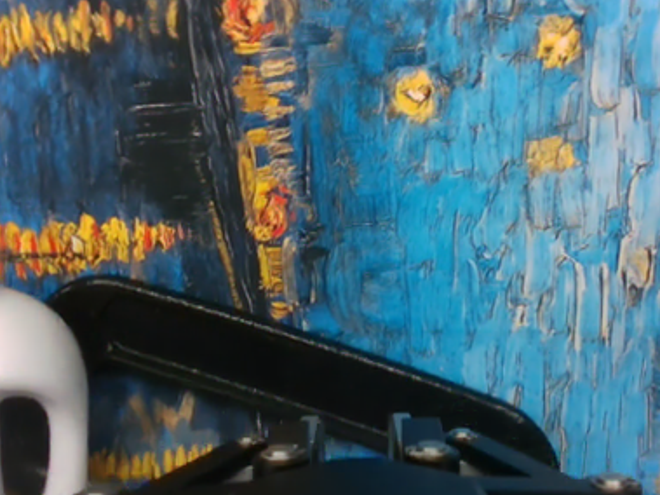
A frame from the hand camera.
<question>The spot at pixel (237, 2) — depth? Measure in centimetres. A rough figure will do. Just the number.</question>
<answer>38</answer>
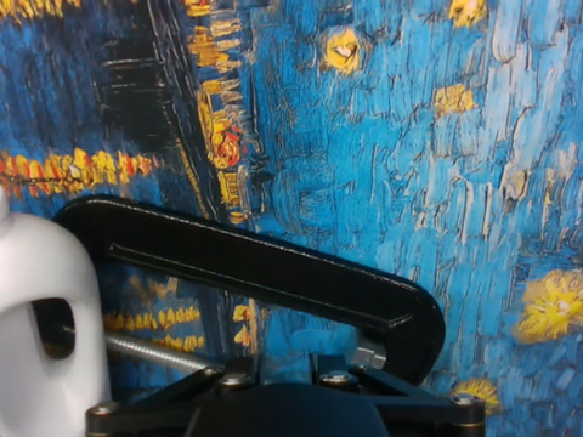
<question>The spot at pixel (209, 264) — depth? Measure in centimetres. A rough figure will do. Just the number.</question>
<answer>38</answer>
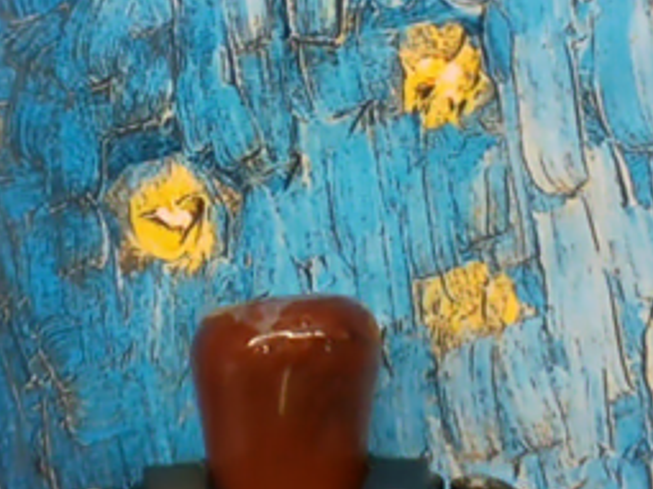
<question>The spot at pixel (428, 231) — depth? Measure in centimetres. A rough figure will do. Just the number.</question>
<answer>27</answer>
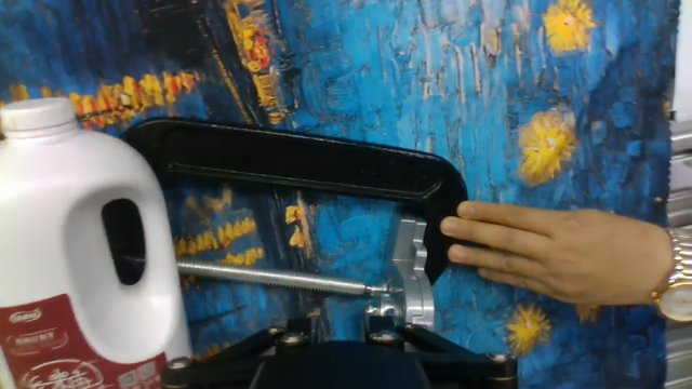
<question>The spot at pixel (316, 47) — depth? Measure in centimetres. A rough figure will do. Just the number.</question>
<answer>37</answer>
